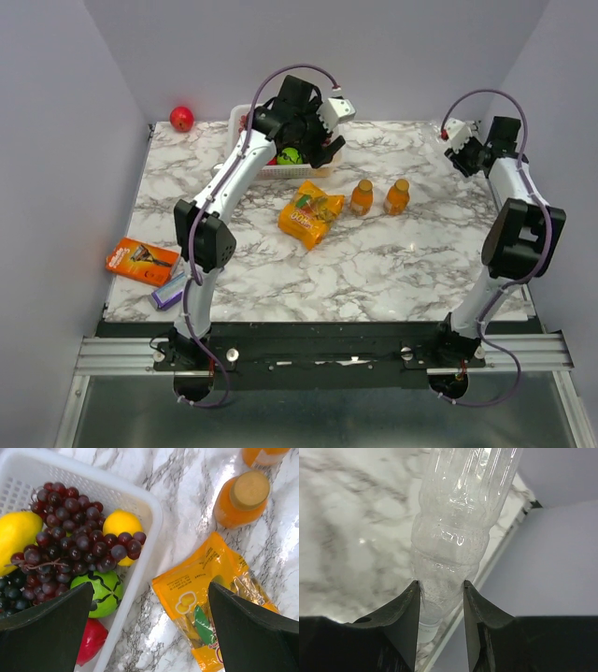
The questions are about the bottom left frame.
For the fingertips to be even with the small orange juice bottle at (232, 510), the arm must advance 0.131 meters.
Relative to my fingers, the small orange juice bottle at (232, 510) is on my right.
